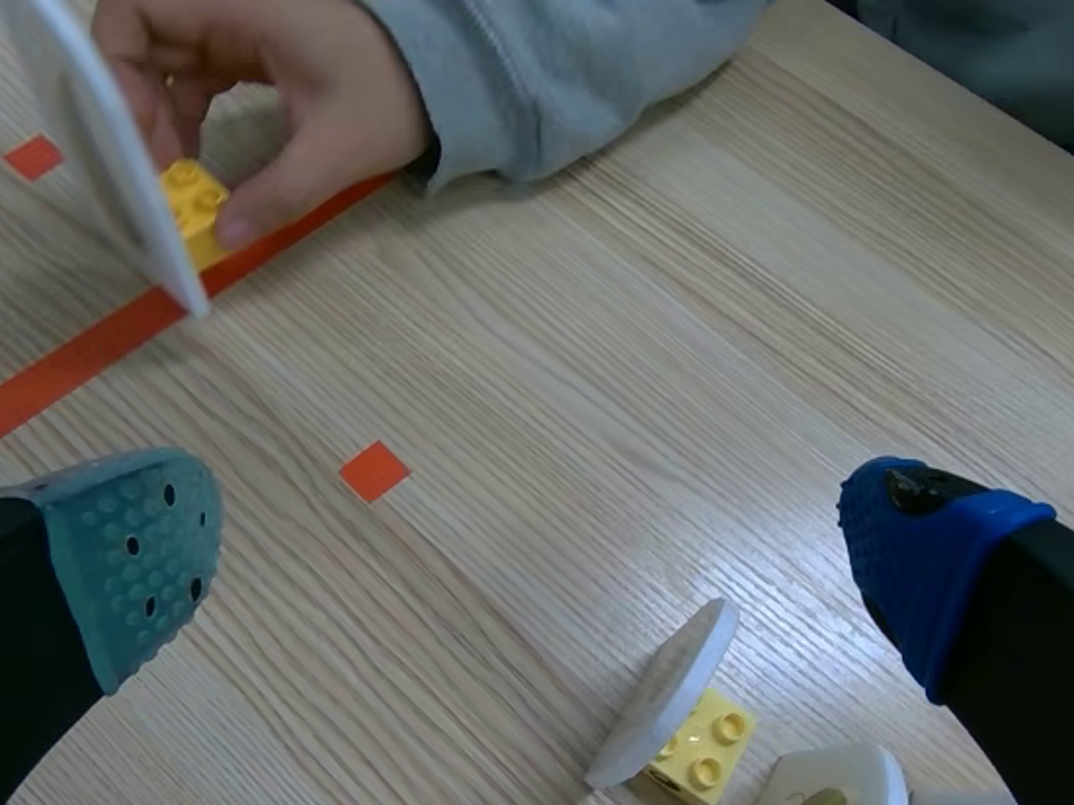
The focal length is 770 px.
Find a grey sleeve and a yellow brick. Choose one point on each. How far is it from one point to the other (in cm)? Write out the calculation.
Grey sleeve: pixel (532, 83), depth ≈ 31.5 cm
Yellow brick: pixel (696, 762), depth ≈ 23.8 cm
Offset in the image plane ≈ 25.8 cm
Depth offset = 31.5 - 23.8 = 7.7 cm
Total distance = √(offset in the image plane² + depth offset²) = √(25.8² + 7.7²) = 26.9 cm
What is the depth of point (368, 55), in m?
0.29
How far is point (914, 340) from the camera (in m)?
0.35
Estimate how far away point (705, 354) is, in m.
0.33
